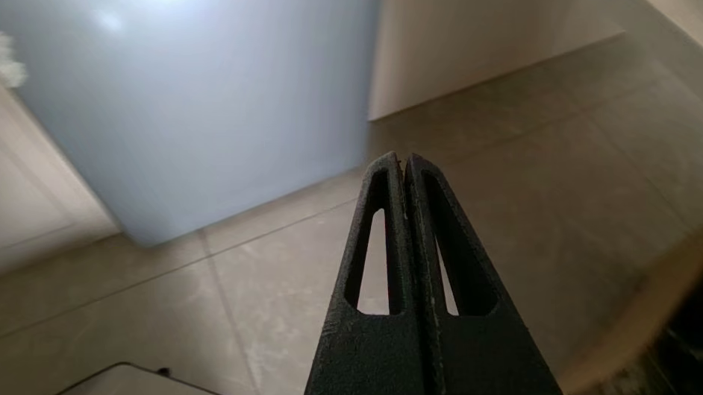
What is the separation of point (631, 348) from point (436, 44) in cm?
78.6

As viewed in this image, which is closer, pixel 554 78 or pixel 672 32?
pixel 672 32

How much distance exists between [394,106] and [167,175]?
2.045ft

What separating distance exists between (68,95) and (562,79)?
4.749ft

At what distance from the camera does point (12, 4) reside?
607 millimetres

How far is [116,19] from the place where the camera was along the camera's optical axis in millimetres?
683

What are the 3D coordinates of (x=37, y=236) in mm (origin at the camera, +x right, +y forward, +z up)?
(-722, 1117, -89)

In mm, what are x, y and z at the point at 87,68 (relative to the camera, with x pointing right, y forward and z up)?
(-398, 725, 196)

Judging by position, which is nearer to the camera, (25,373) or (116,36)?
(116,36)

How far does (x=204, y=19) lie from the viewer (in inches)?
29.34

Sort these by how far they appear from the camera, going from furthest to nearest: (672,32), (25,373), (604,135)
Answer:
1. (604,135)
2. (25,373)
3. (672,32)

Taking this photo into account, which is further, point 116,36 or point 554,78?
point 554,78

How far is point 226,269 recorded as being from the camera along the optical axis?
3.959 ft

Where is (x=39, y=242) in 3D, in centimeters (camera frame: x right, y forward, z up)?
(-73.1, 114.0, -10.5)

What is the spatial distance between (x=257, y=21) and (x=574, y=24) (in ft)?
3.39

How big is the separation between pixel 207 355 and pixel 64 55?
0.70m

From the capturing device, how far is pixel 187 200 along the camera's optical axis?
111.4 centimetres

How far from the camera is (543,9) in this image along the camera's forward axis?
4.125ft

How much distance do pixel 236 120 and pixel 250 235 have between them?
384mm

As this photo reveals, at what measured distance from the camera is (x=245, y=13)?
0.77 meters

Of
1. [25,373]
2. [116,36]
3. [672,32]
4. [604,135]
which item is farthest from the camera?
[604,135]

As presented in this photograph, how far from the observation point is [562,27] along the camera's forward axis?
1.38 meters

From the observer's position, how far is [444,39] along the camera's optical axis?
3.845 ft
